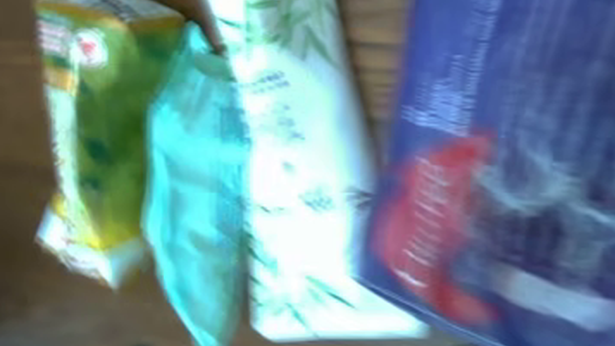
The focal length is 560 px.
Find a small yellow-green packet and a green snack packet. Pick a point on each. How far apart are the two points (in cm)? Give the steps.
Small yellow-green packet: pixel (107, 33), depth ~ 22.4 cm
Green snack packet: pixel (195, 233), depth ~ 22.5 cm
Gap across the image ~ 8.8 cm
Depth gap = 22.5 - 22.4 = 0.1 cm
Straight-line distance = sqrt(gap across the image**2 + depth gap**2) = sqrt(8.8**2 + 0.1**2) = 8.8 cm
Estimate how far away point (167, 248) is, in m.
0.23
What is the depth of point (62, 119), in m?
0.23
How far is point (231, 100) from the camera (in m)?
0.22
